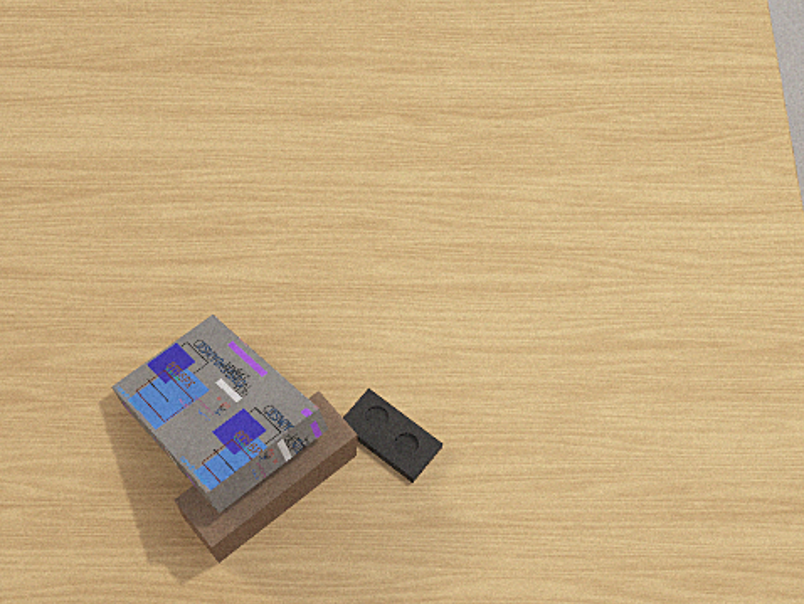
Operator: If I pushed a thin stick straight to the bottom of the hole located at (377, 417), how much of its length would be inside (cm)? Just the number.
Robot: 0.4
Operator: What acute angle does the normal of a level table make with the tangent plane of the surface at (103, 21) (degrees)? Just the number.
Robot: 90
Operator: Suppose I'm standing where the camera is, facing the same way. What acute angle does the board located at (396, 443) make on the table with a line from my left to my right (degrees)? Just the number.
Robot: 38
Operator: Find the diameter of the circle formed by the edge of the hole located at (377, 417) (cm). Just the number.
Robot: 1.7
